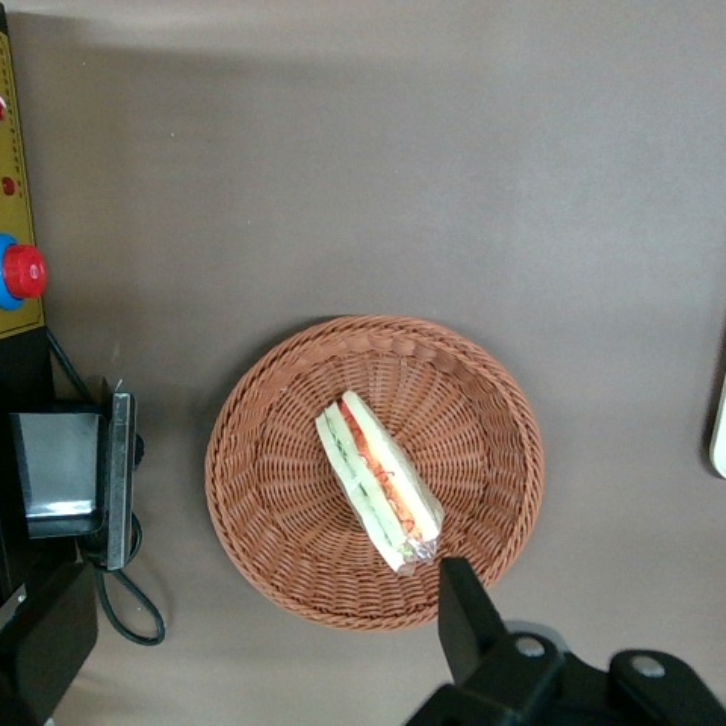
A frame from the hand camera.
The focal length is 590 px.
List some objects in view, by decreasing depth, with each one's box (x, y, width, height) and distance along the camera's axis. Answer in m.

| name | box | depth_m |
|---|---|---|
| brown wicker basket | [206, 316, 337, 313] | 0.558 |
| wrapped sandwich | [316, 390, 127, 185] | 0.451 |

